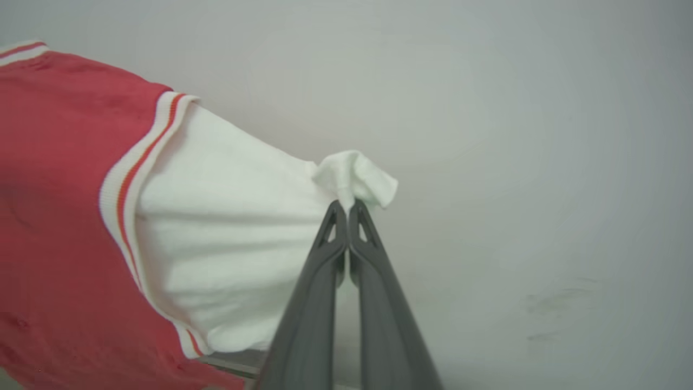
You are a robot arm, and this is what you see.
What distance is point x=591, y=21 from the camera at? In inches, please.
9.5 in
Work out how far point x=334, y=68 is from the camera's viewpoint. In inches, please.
11.1 in
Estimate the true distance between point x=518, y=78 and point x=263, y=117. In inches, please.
11.0 in
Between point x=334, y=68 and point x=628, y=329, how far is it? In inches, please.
24.8 in
